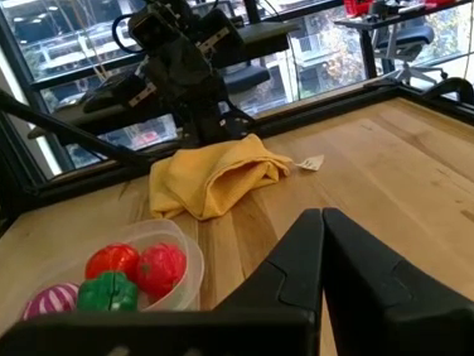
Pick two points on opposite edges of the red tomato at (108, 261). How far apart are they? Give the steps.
Actual span: about 4.4 cm
Edge pixels: (89, 261), (138, 262)
Apparent span = sqrt((138 - 89)^2 + (262 - 261)^2) = 49 px
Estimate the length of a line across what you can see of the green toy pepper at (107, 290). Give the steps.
Actual span: about 4.4 cm
Edge pixels: (80, 290), (138, 290)
Apparent span = 138 - 80 = 58 px
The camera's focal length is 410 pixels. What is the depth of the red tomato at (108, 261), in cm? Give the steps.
Depth = focal length * actual span / apparent span = 410 * 4.4 / 49 = 36.8 cm
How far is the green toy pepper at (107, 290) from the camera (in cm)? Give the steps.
Depth = focal length * actual span / apparent span = 410 * 4.4 / 58 = 31.1 cm
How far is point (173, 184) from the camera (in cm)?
59.0
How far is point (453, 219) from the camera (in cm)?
40.6
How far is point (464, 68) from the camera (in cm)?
346.8
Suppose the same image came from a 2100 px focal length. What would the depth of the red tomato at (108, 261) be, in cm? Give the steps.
Depth = focal length * actual span / apparent span = 2100 * 4.4 / 49 = 188.6 cm
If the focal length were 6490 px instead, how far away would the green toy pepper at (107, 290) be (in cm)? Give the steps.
Depth = focal length * actual span / apparent span = 6490 * 4.4 / 58 = 492.3 cm
